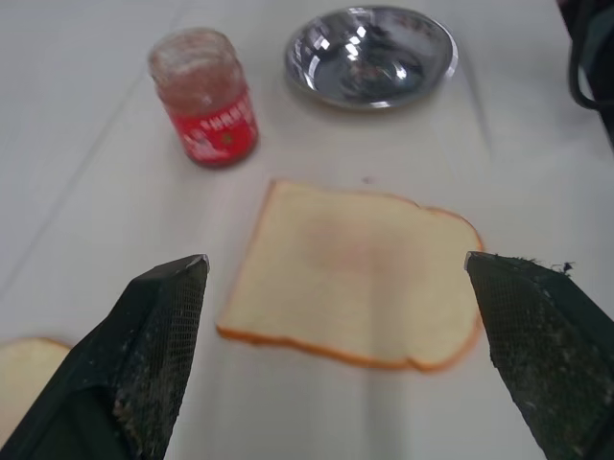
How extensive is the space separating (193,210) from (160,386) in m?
0.211

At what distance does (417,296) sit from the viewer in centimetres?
20.2

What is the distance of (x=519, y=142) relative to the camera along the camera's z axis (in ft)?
0.883

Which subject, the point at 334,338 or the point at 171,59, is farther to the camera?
the point at 171,59

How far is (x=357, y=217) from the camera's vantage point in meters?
0.233

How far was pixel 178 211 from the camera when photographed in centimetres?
26.9

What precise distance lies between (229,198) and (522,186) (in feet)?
0.646

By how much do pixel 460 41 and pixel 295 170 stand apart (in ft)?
0.680

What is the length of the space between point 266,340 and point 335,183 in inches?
4.64

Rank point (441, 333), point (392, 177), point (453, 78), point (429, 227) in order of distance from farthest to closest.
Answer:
point (453, 78)
point (392, 177)
point (429, 227)
point (441, 333)

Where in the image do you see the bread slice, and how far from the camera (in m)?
(354, 288), 0.211 m

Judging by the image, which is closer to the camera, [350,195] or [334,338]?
[334,338]

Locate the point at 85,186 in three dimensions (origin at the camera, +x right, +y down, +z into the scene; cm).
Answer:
(-17.1, -3.7, 29.5)

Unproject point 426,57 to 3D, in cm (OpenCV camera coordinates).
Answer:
(10.1, -14.7, 31.6)

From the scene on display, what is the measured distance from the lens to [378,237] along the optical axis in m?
0.224

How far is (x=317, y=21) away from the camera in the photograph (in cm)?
33.9

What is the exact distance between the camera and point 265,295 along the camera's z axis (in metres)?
0.222

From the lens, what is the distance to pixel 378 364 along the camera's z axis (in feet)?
0.630
